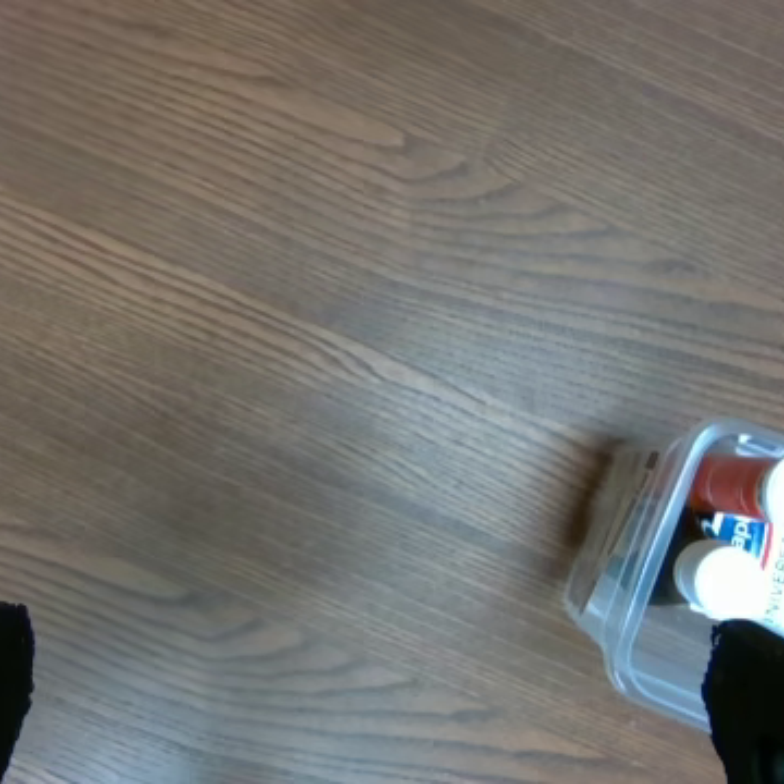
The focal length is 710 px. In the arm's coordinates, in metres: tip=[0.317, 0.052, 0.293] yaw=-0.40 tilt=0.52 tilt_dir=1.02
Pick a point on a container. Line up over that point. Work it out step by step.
Container: pixel (623, 599)
Where the gripper would land: (317, 482)
Error right in the image ≈ 0.133 m
Error up in the image ≈ -0.044 m
Image right, in the arm's axes = (cos(yaw), sin(yaw)) = (cos(-0.40), sin(-0.40)) = (0.921, -0.389)
Image up, in the arm's axes = (-sin(yaw), cos(yaw)) = (0.389, 0.921)
Move = error right × image right + error up × image up = 0.133 × (0.921, -0.389) + (-0.044) × (0.389, 0.921) = (0.105, -0.092) m
Target = tip + move = (0.317, 0.052) + (0.105, -0.092) = (0.422, -0.040) m
Length of the move = √(0.105² + (-0.092)²) = 0.140 m
Lined up before moving (within 0.02 m)? 0.140 ≥ 0.02, so no
